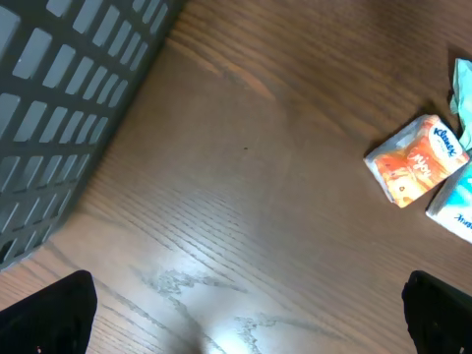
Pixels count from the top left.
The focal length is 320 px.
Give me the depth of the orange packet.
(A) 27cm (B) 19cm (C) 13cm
A
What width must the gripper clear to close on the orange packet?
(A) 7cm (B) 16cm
A
